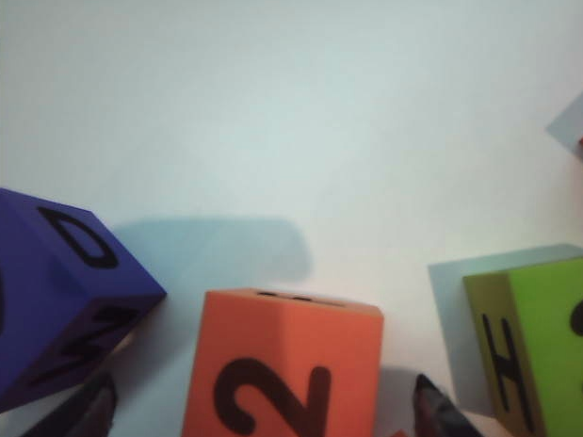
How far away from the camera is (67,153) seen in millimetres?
192

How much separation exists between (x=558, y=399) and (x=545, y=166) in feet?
0.299

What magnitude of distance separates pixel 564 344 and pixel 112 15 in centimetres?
21.7

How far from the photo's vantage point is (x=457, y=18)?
0.174m

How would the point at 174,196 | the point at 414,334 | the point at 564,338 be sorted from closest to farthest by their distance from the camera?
the point at 564,338 < the point at 414,334 < the point at 174,196

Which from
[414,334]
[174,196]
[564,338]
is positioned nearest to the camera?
[564,338]

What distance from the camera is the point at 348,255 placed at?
0.546ft

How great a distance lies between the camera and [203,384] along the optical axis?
11.7 cm

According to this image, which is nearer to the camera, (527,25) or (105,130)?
(527,25)

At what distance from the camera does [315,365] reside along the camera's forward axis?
113 mm

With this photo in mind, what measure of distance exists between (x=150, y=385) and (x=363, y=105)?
0.461ft

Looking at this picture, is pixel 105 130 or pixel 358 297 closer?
pixel 358 297

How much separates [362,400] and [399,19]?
0.489ft

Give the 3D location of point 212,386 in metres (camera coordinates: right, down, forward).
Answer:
(-0.021, 0.046, 0.117)

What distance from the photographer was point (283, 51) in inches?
7.25

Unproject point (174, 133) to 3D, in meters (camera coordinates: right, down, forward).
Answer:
(-0.050, -0.037, 0.186)

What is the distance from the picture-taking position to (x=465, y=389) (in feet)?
0.501

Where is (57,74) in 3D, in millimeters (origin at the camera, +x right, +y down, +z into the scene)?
(-107, -66, 199)

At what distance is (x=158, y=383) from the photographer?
0.170m

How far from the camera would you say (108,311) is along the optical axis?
0.468 feet

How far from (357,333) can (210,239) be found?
8.4 cm

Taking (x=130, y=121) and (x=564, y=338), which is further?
(x=130, y=121)

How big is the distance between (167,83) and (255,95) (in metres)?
0.041
